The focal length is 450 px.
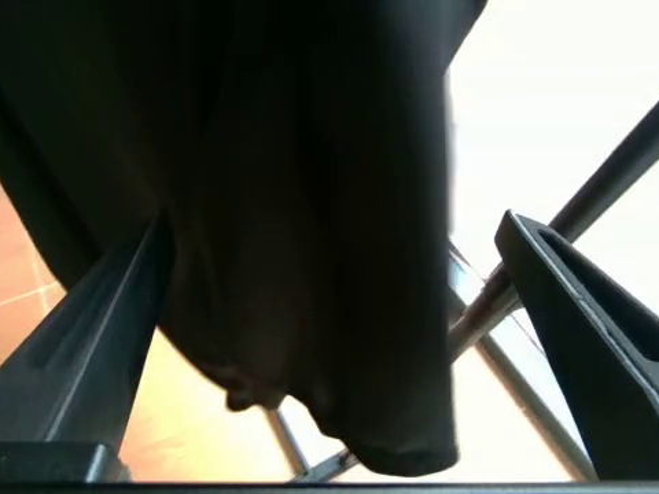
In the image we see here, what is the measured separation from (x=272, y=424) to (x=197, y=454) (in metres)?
0.176

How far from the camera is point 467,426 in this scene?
1.062m

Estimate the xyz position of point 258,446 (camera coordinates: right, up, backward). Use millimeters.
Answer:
(-163, -448, -975)

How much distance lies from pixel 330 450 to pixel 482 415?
0.387 metres

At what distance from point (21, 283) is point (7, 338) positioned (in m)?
0.147

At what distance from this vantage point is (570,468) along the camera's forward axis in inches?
41.15

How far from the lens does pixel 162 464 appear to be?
924 mm

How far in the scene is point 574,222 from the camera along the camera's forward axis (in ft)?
0.840

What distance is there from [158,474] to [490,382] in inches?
31.92

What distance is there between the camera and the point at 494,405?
1105mm

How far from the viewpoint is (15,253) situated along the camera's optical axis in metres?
1.107

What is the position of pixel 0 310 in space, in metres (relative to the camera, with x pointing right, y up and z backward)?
(-0.810, -0.157, -1.022)

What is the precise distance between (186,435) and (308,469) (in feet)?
0.926

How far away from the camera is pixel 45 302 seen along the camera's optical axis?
1054 millimetres

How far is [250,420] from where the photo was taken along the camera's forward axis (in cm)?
100.1

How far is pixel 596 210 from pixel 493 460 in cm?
97.2

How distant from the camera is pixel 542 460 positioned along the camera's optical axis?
105.2 centimetres

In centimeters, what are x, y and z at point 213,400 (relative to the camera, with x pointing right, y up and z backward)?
(-27.6, -35.9, -101.5)
